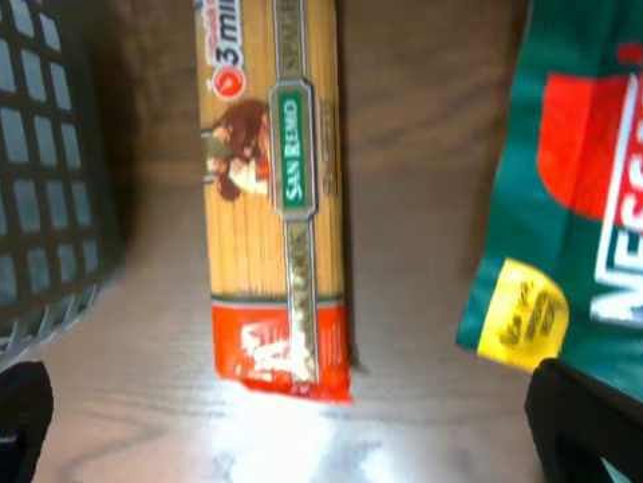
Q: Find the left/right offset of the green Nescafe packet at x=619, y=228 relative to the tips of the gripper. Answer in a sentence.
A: For the fingers to line up with the green Nescafe packet at x=619, y=228, the hand should shift 145 mm right.
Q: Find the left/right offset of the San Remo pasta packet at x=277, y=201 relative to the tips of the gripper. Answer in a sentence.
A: For the fingers to line up with the San Remo pasta packet at x=277, y=201, the hand should shift 10 mm left.
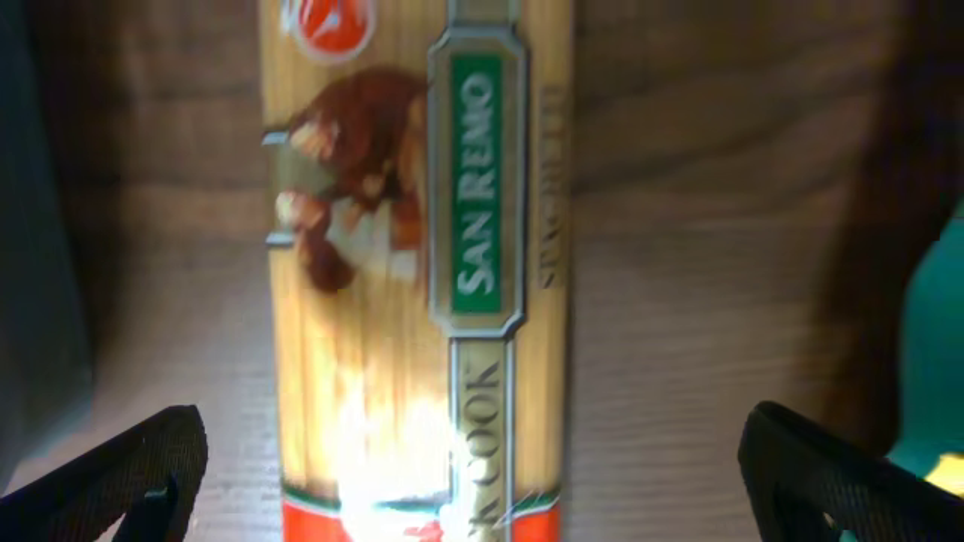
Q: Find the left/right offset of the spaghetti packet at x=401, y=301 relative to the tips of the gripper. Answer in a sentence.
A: For the fingers to line up with the spaghetti packet at x=401, y=301, the hand should shift 21 mm left.
